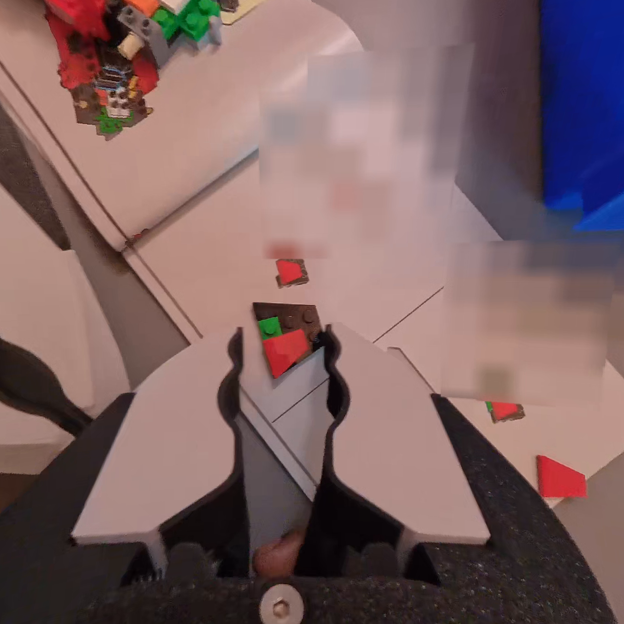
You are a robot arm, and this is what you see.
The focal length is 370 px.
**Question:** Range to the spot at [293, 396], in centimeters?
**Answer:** around 14.5 cm

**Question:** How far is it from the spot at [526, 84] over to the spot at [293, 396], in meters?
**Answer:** around 0.165 m

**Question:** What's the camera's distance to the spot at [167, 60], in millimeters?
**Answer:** around 165 mm

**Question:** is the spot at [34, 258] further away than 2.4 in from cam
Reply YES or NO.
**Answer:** YES

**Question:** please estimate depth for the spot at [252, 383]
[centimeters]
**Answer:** around 14.5 cm

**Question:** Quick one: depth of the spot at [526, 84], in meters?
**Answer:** around 0.177 m

